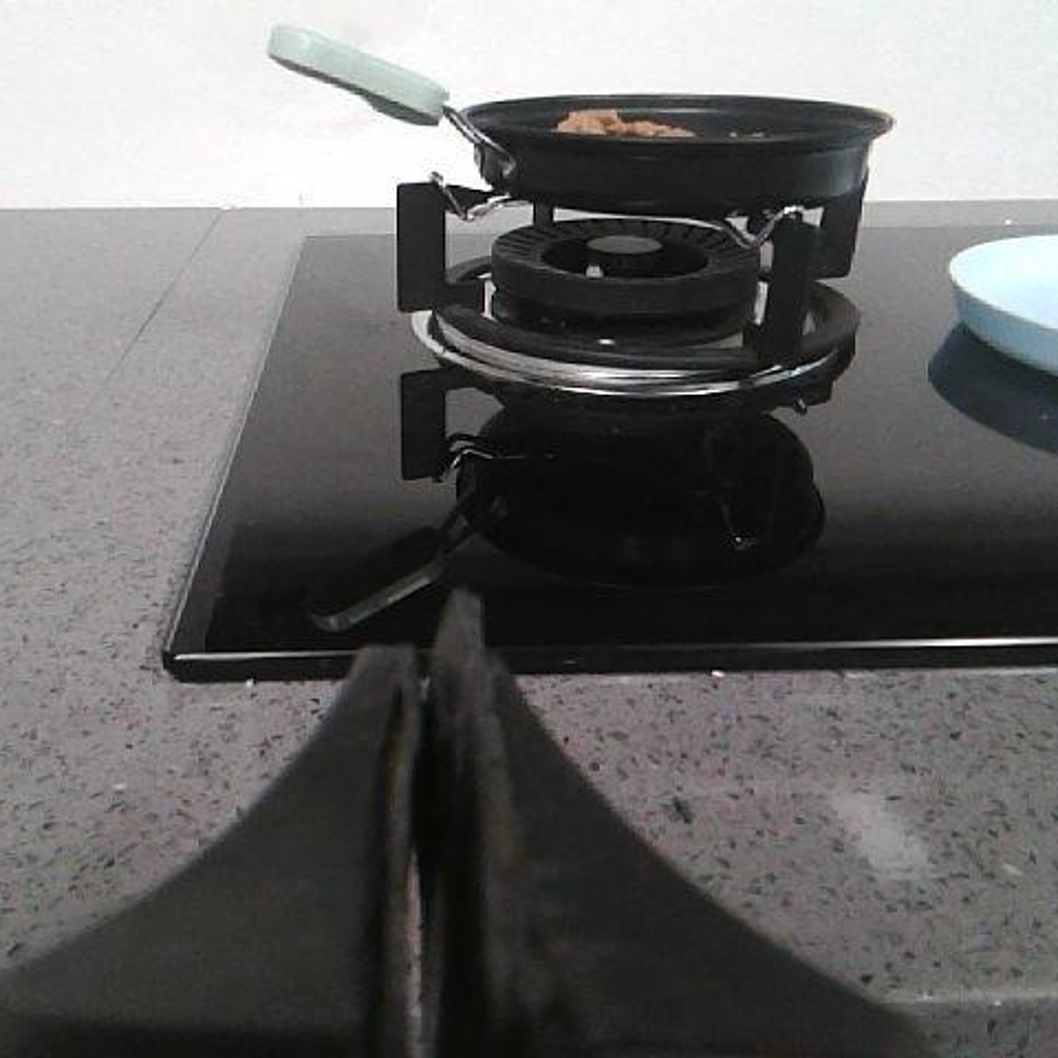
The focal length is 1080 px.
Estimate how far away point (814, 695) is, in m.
0.238
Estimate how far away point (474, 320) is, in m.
0.420
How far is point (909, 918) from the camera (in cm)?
18.4
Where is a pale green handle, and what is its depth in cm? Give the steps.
Position in the image: (402, 93)
Opposite edges: (268, 40), (444, 111)
Size in the image = sqrt((444 - 268)^2 + (111 - 40)^2) = 190 px
Actual size: about 6.4 cm
Depth = focal length * actual size / size in the image = 1080 * 6.4 / 190 = 36.4 cm
